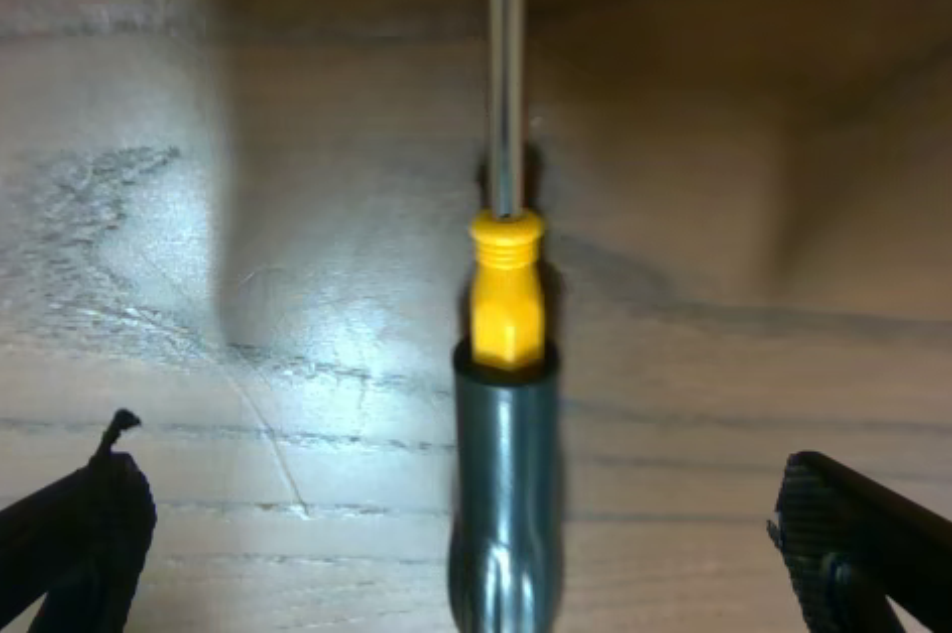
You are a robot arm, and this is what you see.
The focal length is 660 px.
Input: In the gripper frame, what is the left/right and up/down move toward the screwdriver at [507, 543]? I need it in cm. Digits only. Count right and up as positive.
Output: [0.9, -2.2]
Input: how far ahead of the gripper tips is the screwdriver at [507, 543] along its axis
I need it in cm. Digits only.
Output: 1.3
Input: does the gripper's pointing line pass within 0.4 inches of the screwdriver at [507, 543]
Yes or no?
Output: No.
